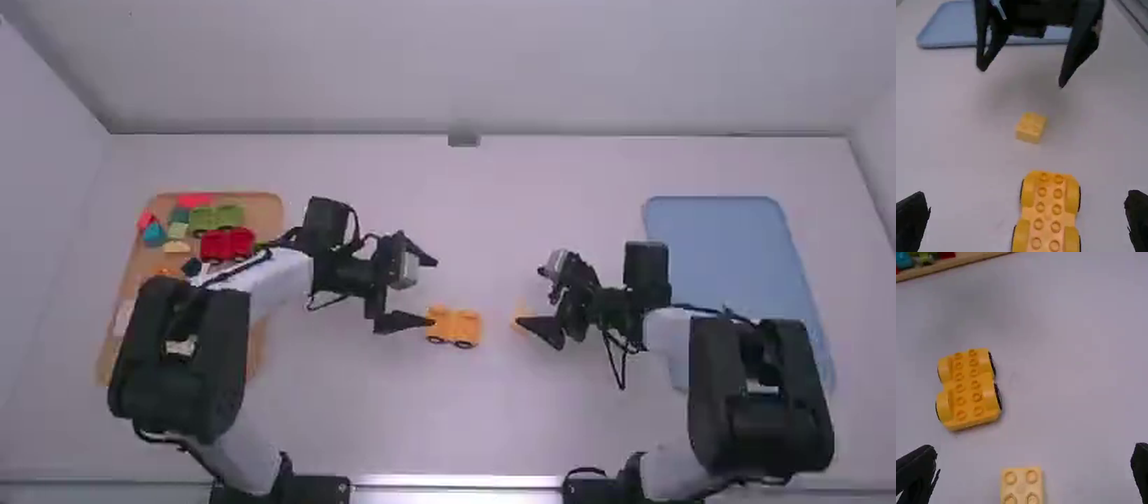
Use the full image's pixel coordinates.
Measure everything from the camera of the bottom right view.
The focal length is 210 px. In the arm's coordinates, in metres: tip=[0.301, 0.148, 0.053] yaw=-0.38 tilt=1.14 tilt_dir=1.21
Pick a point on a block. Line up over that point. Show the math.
Block: at (1021, 486)
Going straight down, the gripper lands at: (1040, 489)
Offset right in the picture ≈ -0.014 m
Offset up in the picture ≈ 0.002 m
Picture right, in the arm's axes = (cos(yaw), sin(yaw)) = (cos(-0.38), sin(-0.38)) = (0.929, -0.371)
Picture up, in the arm's axes = (-sin(yaw), cos(yaw)) = (0.371, 0.929)
Move = offset right × picture right + offset up × picture up = -0.014 × (0.929, -0.371) + 0.002 × (0.371, 0.929) = (-0.012, 0.007) m
New position = tip + move = (0.301, 0.148) + (-0.012, 0.007) = (0.289, 0.155) m
Length of the move = √((-0.012)² + 0.007²) = 0.014 m
Lined up to begin with (within 0.02 m)? 0.014 < 0.02, so yes
